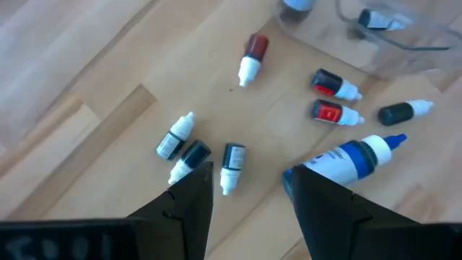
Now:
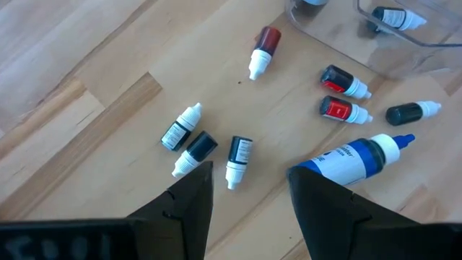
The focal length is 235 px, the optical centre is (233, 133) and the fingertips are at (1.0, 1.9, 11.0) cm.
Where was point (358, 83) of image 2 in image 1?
[348, 85]
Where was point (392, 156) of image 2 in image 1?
[383, 157]
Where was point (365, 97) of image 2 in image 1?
[356, 99]
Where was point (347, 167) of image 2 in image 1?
[339, 170]
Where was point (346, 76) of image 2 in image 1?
[335, 79]
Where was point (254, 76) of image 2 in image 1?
[244, 83]
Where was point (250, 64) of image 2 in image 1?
[239, 71]
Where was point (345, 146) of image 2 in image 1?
[336, 149]
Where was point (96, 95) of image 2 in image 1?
[92, 108]
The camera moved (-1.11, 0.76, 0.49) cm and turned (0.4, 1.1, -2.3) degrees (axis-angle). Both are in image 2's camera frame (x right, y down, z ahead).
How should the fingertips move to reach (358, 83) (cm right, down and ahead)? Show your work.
Match in image 1: (348, 85)
Lens distortion: small
Without the rotation = (348, 85) rotated by (-0.4, -1.1, 2.3) degrees = (344, 92)
Shift in x = 344 - 358 = -14 px
Pixels from centre = 344 - 233 = 111 px
Depth = (focal length * move right - pixels from centre * move ahead) / shift = (235 * (-1.11) - 111 * 0.49) / (-14) = (-260.85 - 54.39) / (-14) = -315.24 / (-14) = 22.5 cm
Right of the camera ~ 12.2 cm
Down from the camera ~ -4.8 cm
From the fingertips = (right, down, depth) - fingertips = (12.2, -4.8, 22.5) - (1.0, 1.9, 11.0) = (11.2, -6.7, 11.5) cm
If I closed now, would that point be between the fingertips? no
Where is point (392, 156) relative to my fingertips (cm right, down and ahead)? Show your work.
Match in image 1: (383, 157)
Lens distortion: small
Without the rotation = (383, 157) rotated by (-0.4, -1.1, 2.3) degrees = (376, 164)
Shift in x = 376 - 392 = -16 px
Pixels from centre = 376 - 233 = 143 px
Depth = (focal length * move right - pixels from centre * move ahead) / shift = (235 * (-1.11) - 143 * 0.49) / (-16) = (-260.85 - 70.07) / (-16) = -330.92 / (-16) = 20.7 cm
Right of the camera ~ 14.2 cm
Down from the camera ~ 2.1 cm
From the fingertips = (right, down, depth) - fingertips = (14.2, 2.1, 20.7) - (1.0, 1.9, 11.0) = (13.2, 0.2, 9.7) cm
If I closed now, would that point be between the fingertips? no
